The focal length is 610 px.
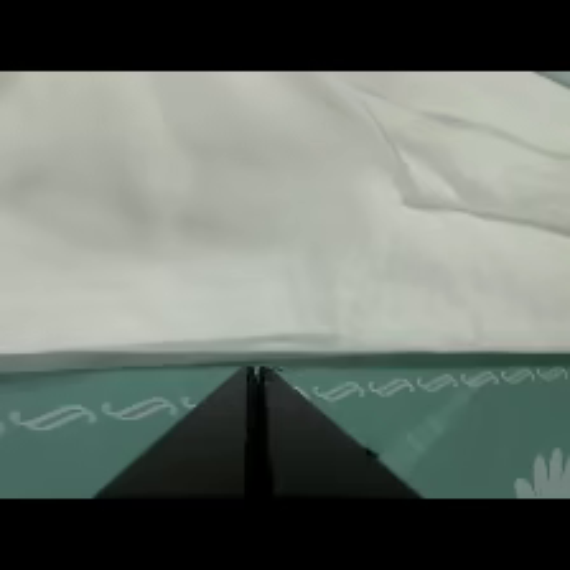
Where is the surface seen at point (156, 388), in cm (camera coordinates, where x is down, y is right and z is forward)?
(4.0, -4.7, 26.2)

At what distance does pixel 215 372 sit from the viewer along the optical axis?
10.85 inches

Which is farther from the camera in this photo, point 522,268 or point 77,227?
point 522,268

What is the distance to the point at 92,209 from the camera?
24.4cm

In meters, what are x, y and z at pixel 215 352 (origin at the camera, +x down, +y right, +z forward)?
(0.026, -0.023, 0.275)

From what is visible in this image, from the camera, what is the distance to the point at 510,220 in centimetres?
37.3

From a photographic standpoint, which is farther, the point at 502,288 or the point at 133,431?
the point at 502,288

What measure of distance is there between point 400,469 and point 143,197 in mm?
203

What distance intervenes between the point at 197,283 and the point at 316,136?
0.312 ft

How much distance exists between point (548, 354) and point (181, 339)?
10.15 inches

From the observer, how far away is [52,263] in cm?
23.7

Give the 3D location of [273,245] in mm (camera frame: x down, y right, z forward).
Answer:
(-23, 4, 288)

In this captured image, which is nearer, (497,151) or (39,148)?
(39,148)

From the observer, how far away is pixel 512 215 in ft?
1.225

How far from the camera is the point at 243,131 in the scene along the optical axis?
277 mm

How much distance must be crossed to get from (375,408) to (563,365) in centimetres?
16.3

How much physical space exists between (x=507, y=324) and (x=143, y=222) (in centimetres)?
23.9

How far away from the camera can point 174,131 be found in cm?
26.0

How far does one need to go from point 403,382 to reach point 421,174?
0.376 ft

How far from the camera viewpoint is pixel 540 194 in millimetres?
385

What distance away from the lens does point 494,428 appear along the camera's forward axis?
375 millimetres
